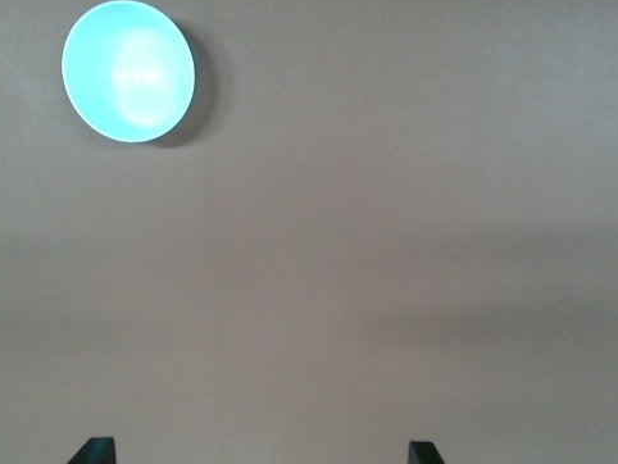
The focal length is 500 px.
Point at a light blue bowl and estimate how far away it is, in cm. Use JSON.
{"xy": [126, 57], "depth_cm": 47.4}
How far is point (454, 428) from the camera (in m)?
0.58
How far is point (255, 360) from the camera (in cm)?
56.3
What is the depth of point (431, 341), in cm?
55.1
